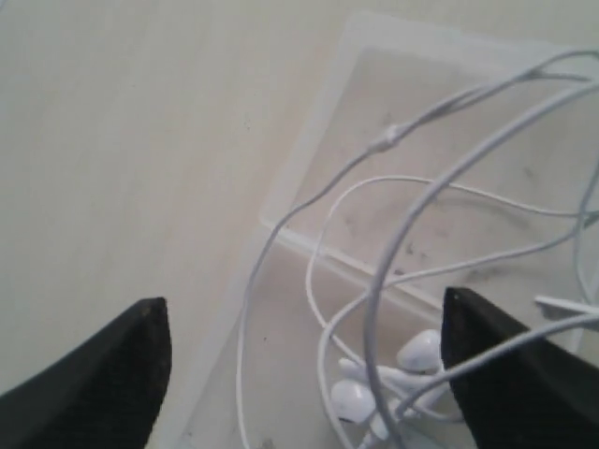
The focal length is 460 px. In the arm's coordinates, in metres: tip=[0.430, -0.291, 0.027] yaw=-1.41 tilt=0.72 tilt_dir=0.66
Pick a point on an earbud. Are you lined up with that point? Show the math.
Earbud: at (352, 399)
Spot straight below the gripper: (360, 326)
Gap right in the picture ≈ -0.003 m
Gap up in the picture ≈ -0.025 m
Picture right, in the arm's axes = (cos(yaw), sin(yaw)) = (cos(-1.41), sin(-1.41)) = (0.160, -0.987)
Picture up, in the arm's axes = (-sin(yaw), cos(yaw)) = (0.987, 0.160)
Move = gap right * picture right + gap up * picture up = -0.003 * (0.160, -0.987) + (-0.025) * (0.987, 0.160) = (-0.025, -0.001) m
Goal = tip + move = (0.430, -0.291) + (-0.025, -0.001) = (0.405, -0.292) m
Distance to move = sqrt((-0.025)^2 + (-0.001)^2) = 0.025 m
Lined up (within 0.02 m)? 0.025 >= 0.02, so no
